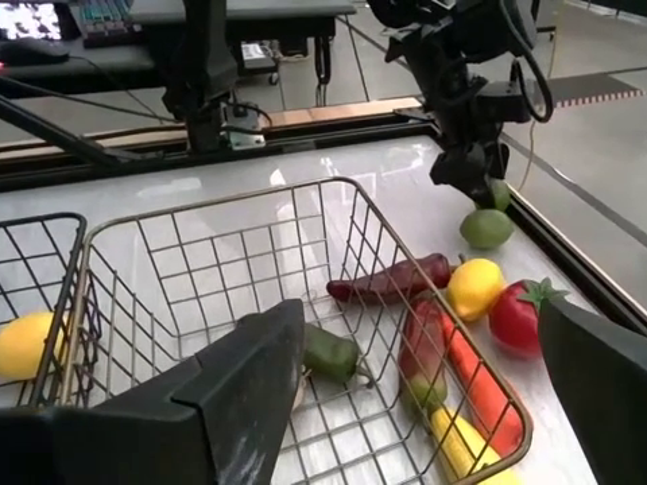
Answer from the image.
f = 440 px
(1) Would tapping the lemon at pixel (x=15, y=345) from the right move it closer to the middle of the image?
Solution: no
(2) If the photo were flipped horizontally, which side would the corn be on, right or left?
Solution: left
(3) Going by the picture, should the corn be shifted right or left to make it more off-centre?
Solution: right
(4) If someone viewed this photo upside down, would the corn look higher than the lemon to them?
Solution: yes
(5) Tearing strips off a print of this image starting at its top, which of the corn or the lemon is torn away first?
Solution: the lemon
(6) If the gripper pulled the lemon sideways toward itself, which way would the lemon slide, right or left, from the camera's view?
Solution: right
